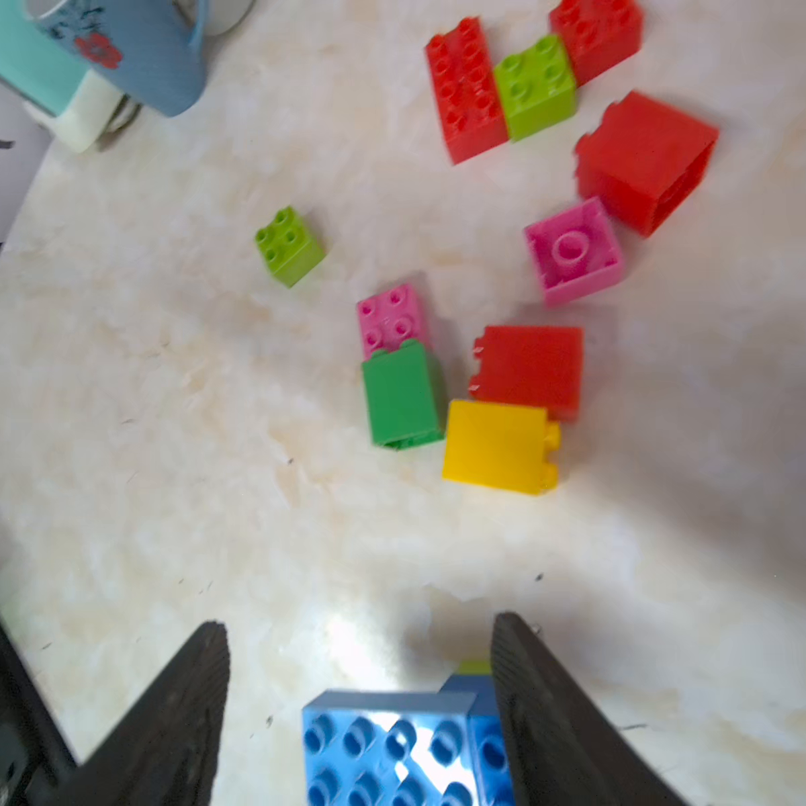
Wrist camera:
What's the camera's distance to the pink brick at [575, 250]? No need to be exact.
200 mm
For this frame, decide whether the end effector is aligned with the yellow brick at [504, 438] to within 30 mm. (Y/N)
N
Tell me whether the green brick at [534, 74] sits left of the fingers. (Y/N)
N
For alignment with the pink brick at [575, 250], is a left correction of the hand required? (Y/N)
N
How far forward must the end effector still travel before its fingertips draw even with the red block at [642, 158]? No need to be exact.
138 mm
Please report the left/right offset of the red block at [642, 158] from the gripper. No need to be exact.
111 mm to the right
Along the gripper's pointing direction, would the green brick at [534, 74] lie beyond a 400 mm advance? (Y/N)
N
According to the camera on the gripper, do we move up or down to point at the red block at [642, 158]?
up
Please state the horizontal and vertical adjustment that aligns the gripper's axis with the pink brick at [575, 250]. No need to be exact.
94 mm to the right, 49 mm up
